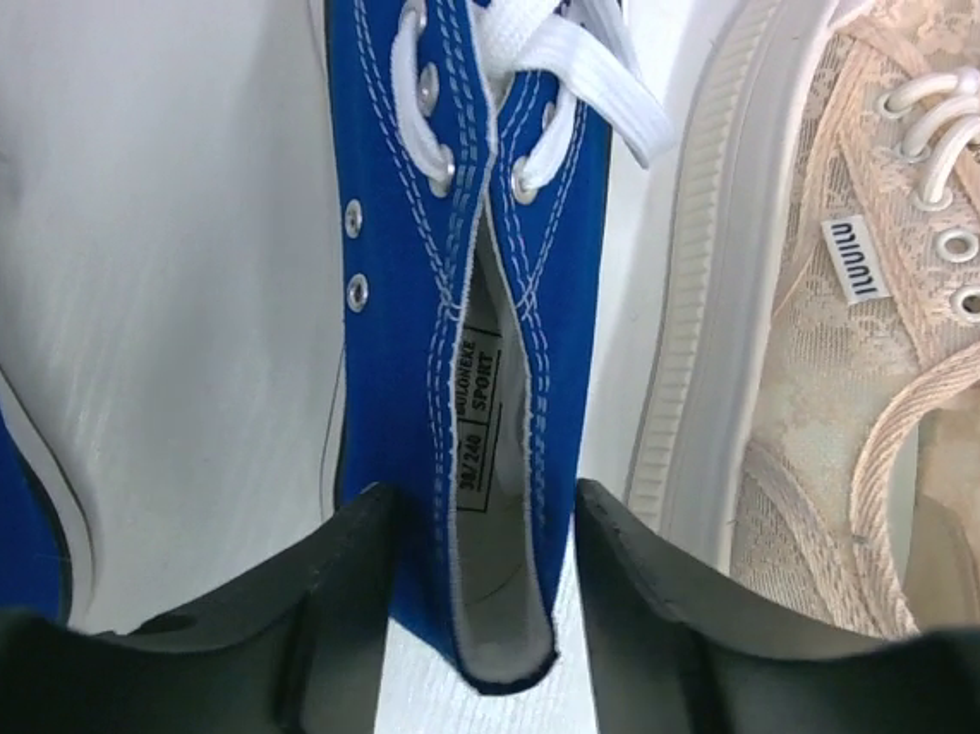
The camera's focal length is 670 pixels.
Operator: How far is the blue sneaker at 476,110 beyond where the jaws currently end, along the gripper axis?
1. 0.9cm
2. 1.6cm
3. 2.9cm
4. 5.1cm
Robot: 3
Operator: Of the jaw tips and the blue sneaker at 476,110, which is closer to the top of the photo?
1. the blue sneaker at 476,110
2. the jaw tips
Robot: 1
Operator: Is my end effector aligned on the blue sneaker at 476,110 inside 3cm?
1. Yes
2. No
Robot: 2
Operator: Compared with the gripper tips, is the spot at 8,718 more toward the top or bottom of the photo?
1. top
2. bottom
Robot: 2
